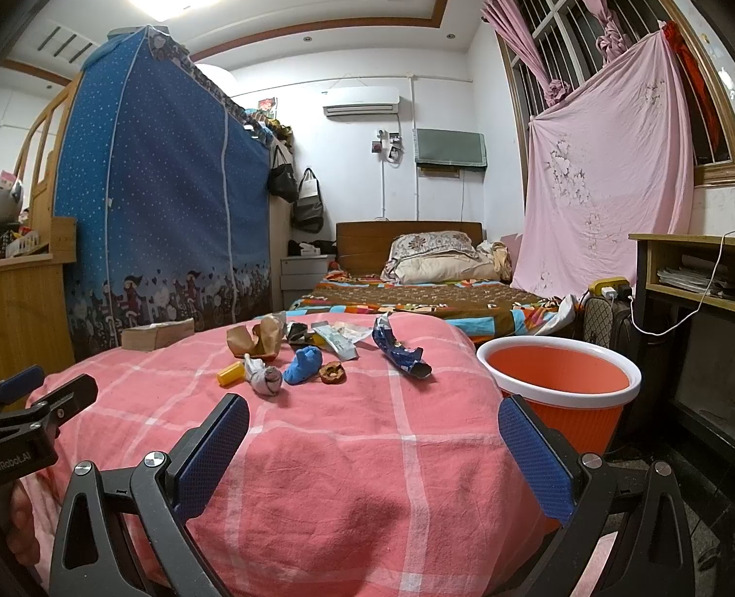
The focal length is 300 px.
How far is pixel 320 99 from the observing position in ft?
8.403

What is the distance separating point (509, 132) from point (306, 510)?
2.554 meters

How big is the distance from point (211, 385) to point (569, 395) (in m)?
0.362

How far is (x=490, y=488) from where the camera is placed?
130 mm

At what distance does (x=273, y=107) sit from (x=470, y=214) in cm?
231.9

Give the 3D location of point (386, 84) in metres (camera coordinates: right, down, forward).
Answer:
(0.195, -2.227, 2.512)

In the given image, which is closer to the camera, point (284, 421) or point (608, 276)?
point (284, 421)

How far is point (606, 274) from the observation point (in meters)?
1.028

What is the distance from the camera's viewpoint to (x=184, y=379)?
10.19 inches

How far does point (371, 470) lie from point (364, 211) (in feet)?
9.026

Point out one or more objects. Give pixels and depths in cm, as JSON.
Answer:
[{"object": "crumpled brown paper bag", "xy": [257, 342], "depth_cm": 29.8}, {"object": "pale flat packet", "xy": [337, 343], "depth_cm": 29.9}, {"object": "brown nutshell-like scrap", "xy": [333, 372], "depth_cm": 26.3}, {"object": "torn blue foil wrapper", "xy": [402, 357], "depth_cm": 26.4}, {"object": "grey wad", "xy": [267, 379], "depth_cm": 22.4}, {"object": "small yellow bottle", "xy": [230, 375], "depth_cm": 25.2}]

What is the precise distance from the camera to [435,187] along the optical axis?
2.673 meters

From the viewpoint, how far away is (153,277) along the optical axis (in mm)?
837

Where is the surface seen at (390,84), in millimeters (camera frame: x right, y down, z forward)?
(235, -2227, 2509)

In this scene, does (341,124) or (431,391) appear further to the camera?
(341,124)

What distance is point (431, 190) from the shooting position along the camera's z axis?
268.0 centimetres

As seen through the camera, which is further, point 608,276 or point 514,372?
point 608,276

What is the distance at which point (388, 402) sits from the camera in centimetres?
22.7
